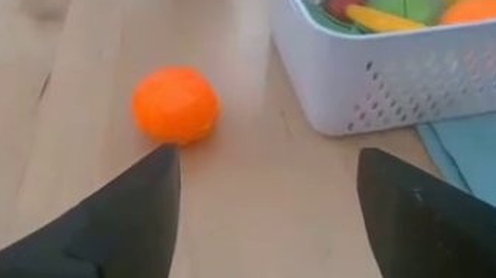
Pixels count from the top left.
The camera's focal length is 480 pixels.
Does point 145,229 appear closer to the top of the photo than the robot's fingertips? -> No.
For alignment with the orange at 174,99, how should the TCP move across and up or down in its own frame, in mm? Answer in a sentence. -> The alignment correction needed for the orange at 174,99 in the tool frame is 40 mm to the left and 43 mm down.
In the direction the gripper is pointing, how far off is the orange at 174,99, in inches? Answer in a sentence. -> Only counting the approach direction, the orange at 174,99 is forward of the fingertip plane by 6.5 in.
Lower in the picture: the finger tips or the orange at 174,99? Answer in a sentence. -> The finger tips are lower in the picture.
